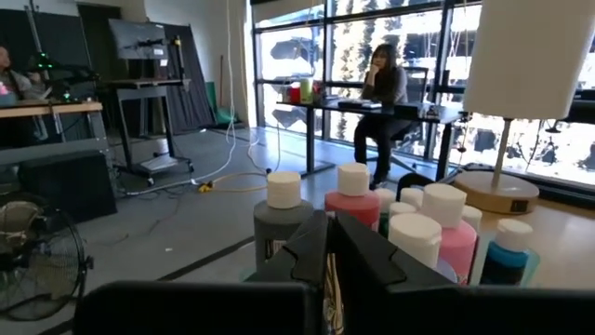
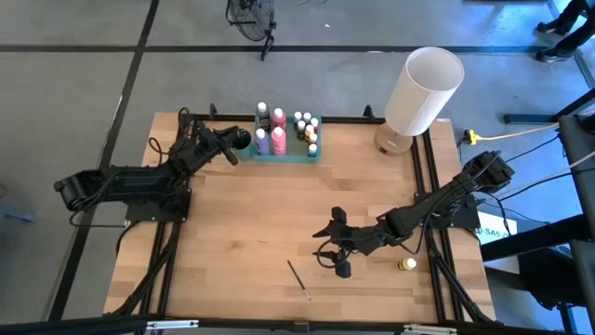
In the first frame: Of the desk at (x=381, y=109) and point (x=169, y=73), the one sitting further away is point (x=169, y=73).
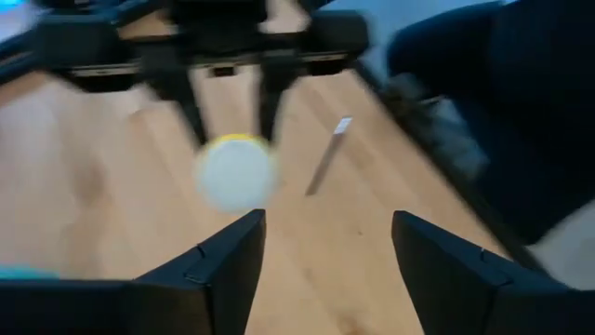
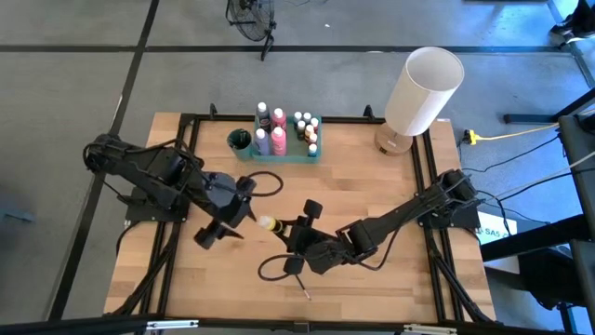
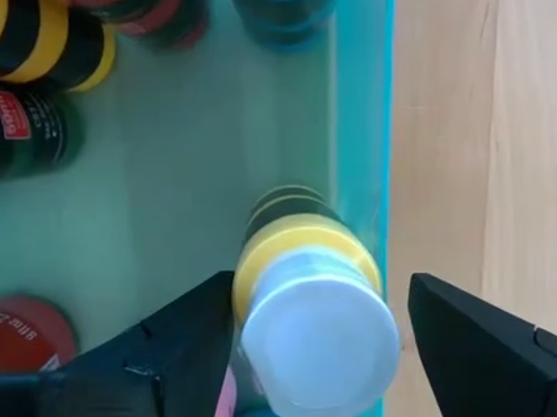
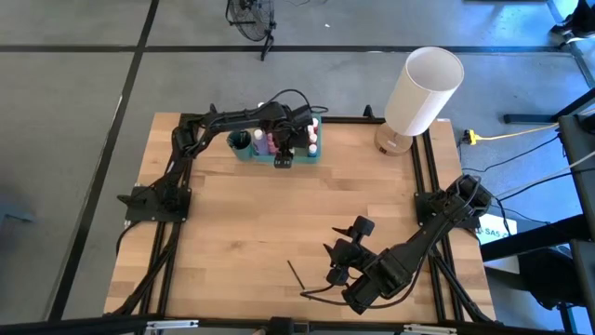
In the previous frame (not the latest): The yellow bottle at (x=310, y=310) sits 0.07 m from the camera.
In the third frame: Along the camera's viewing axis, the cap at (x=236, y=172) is 0.10 m out.
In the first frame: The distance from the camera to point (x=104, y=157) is 2.19 m.
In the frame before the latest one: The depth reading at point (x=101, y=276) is 0.17 m.
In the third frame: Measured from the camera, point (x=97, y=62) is 0.15 m away.
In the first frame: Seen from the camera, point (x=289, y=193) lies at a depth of 0.23 m.
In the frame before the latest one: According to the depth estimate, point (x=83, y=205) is 0.17 m from the camera.
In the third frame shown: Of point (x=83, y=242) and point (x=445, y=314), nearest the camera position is point (x=445, y=314).
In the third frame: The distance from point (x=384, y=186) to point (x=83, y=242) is 0.44 m.
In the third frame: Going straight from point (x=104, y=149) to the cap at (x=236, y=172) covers 0.47 m.
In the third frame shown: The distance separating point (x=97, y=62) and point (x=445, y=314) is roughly 0.18 m.
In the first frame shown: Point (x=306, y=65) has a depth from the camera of 4.30 m.
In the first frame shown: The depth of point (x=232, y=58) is 4.78 m.
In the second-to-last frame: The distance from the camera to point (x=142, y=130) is 0.16 m.
